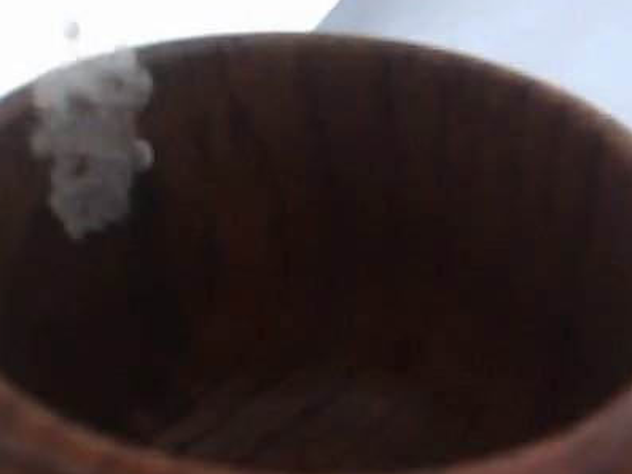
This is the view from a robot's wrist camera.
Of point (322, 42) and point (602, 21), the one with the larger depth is point (602, 21).
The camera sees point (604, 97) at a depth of 44 cm.
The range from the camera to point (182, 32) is 32 cm.
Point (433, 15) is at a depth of 46 cm.
